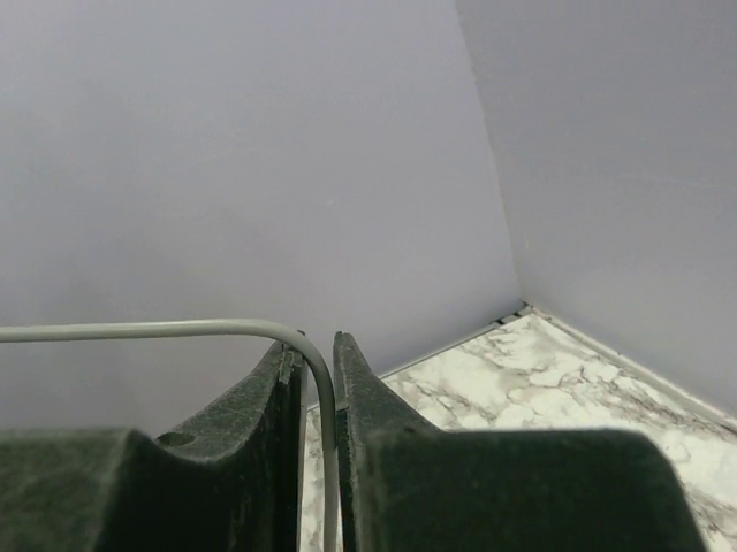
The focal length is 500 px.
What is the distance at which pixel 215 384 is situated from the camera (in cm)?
71.1

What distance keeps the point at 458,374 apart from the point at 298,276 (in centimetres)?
25.8

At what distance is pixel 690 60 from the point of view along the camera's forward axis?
1.344 ft

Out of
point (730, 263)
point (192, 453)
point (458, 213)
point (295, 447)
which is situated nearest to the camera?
point (192, 453)

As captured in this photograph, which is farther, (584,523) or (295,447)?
(295,447)

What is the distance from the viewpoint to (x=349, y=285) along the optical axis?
729mm

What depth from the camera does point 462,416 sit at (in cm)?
60.9

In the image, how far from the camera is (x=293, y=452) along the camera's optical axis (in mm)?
105

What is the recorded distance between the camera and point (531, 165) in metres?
0.67

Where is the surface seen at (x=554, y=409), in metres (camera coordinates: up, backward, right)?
(-0.152, -0.576, 0.210)

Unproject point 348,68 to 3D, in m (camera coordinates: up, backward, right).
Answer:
(0.268, -0.642, -0.027)

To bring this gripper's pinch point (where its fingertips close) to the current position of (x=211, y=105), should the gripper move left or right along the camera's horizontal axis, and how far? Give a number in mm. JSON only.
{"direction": "left", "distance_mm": 180}

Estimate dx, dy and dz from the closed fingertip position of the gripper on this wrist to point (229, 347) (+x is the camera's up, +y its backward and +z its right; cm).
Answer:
(-8.3, -55.3, -18.4)

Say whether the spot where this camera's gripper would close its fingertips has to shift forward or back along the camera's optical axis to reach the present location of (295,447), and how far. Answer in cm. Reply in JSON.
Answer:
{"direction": "back", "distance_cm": 3.7}

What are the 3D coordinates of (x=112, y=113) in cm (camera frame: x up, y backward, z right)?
(19.4, -57.3, -30.4)

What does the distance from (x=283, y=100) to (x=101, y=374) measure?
44.0 centimetres

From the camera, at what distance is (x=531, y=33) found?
0.56 m

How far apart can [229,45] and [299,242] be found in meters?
0.26

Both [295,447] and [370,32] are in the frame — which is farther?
[370,32]

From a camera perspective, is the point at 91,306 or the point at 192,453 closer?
the point at 192,453

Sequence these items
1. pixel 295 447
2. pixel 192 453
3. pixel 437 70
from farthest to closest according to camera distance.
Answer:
pixel 437 70, pixel 295 447, pixel 192 453

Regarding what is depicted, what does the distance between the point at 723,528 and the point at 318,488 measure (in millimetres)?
376

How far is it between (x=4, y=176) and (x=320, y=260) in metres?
0.40

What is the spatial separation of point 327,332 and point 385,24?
0.43m

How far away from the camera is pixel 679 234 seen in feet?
1.59

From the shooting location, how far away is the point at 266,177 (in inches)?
25.58

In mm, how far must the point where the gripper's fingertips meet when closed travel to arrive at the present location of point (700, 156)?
428
